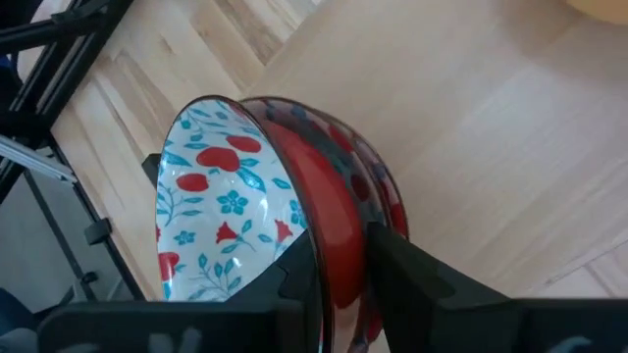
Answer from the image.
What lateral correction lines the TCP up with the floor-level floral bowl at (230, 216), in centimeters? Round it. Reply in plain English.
The horizontal offset in the image from the tool tip to the floor-level floral bowl at (230, 216) is 5 cm left.
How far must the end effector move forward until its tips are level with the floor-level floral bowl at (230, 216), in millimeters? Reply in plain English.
Projected onto the approach axis, the distance from the fingertips to the floor-level floral bowl at (230, 216) comes to 42 mm.
